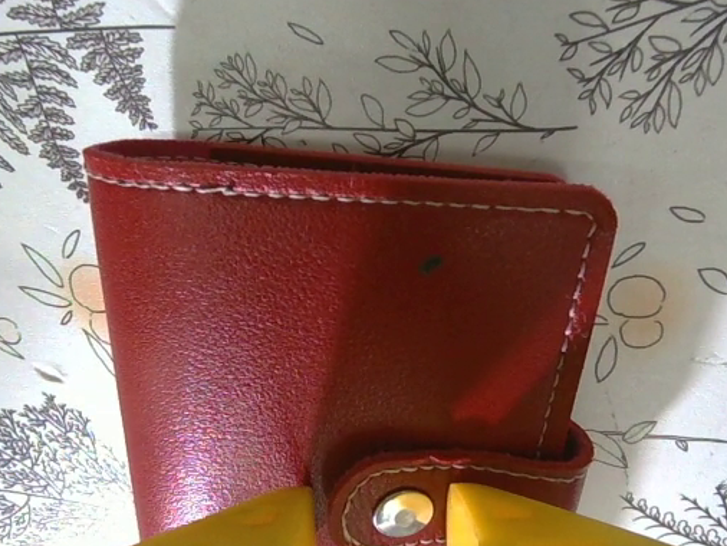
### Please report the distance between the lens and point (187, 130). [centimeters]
9 centimeters

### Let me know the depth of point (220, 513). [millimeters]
79 millimeters

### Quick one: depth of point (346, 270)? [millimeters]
75 millimeters

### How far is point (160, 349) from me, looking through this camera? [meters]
0.08 meters

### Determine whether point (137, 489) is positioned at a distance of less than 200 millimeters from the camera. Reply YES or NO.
YES

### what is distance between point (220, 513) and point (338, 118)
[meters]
0.06 meters

